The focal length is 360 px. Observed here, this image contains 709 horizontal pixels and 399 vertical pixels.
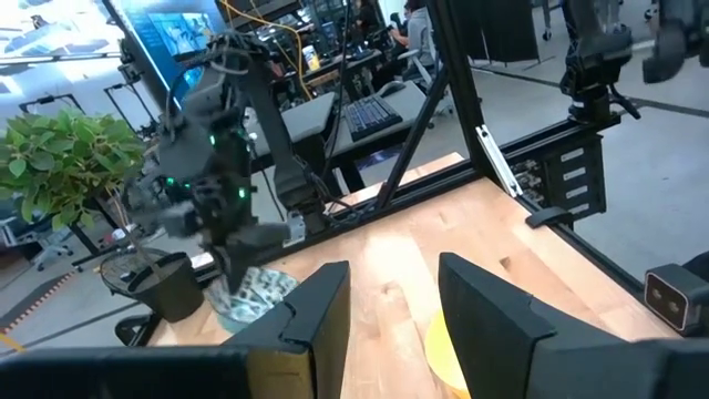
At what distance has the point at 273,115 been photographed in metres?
0.666

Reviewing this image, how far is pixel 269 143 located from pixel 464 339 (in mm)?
644

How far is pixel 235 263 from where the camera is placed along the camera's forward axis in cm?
46.2

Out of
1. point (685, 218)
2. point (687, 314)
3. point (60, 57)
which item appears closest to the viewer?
point (687, 314)

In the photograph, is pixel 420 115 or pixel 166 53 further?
pixel 166 53

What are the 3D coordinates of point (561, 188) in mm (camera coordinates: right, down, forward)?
(427, -31, 747)

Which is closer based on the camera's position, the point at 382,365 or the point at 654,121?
the point at 382,365

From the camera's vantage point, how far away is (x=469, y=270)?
0.091 m

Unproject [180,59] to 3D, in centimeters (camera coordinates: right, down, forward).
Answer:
(-53.5, -43.5, 107.3)

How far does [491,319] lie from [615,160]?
250.6 cm

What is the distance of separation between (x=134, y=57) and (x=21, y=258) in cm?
526.0

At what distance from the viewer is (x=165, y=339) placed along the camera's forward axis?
2.149 ft

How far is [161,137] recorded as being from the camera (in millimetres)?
402

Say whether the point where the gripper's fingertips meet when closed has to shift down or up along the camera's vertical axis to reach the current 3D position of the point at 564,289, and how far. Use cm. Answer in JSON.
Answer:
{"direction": "down", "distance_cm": 8.3}

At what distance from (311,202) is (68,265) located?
16.049 ft

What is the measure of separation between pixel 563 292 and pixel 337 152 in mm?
774

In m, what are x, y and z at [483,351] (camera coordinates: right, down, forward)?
(0.027, 0.032, 0.077)

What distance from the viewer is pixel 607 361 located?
4.3cm

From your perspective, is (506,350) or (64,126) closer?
(506,350)

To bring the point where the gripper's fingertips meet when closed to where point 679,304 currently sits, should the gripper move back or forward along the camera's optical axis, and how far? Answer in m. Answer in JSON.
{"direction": "forward", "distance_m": 0.206}

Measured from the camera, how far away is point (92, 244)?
417.9 centimetres

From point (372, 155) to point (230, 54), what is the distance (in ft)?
1.978

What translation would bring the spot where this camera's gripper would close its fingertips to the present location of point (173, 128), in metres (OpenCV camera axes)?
(-0.216, -0.104, 0.290)

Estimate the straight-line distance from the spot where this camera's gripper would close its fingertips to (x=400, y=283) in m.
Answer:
0.455

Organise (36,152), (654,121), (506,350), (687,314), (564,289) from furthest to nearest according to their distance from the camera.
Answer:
(654,121) → (36,152) → (564,289) → (687,314) → (506,350)

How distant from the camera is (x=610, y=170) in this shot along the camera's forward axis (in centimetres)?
201.1

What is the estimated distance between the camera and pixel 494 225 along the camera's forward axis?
0.581 meters
